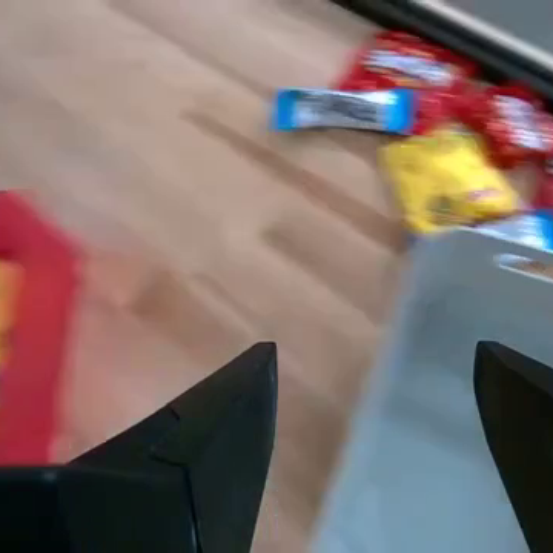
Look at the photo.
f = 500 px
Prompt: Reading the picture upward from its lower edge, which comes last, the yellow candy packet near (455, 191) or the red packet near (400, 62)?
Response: the red packet

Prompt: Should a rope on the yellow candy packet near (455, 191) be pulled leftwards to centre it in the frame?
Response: yes

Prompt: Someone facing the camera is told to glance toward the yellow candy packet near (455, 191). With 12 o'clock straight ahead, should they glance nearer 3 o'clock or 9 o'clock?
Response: 9 o'clock

